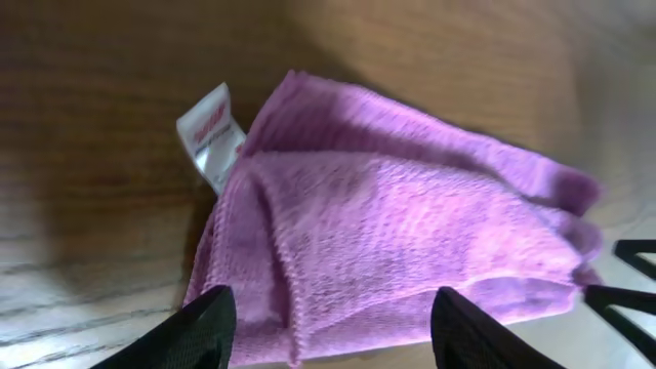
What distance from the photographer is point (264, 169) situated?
0.124 m

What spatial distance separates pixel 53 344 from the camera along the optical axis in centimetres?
10.5

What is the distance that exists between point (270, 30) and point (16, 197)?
0.099 meters

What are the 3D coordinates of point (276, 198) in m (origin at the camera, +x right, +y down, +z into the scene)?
(-0.021, 0.005, 0.125)

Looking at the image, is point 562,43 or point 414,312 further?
point 562,43

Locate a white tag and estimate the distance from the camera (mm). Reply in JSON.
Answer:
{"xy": [210, 138], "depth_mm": 123}

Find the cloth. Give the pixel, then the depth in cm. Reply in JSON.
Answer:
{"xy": [400, 226], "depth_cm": 16.3}

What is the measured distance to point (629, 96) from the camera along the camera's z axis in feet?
1.127

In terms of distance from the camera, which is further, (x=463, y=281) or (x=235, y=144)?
(x=463, y=281)

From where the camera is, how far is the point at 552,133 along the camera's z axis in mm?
264

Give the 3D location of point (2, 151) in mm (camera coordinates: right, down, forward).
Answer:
(-92, -10, 93)

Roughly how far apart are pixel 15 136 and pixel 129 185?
31 millimetres

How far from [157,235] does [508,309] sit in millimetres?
228

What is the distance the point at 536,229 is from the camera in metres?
0.213

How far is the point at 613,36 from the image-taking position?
301mm

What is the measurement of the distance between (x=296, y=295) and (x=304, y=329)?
16 mm

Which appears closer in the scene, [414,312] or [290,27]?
[290,27]

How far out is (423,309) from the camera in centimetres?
18.4

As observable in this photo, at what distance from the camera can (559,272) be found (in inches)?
9.27
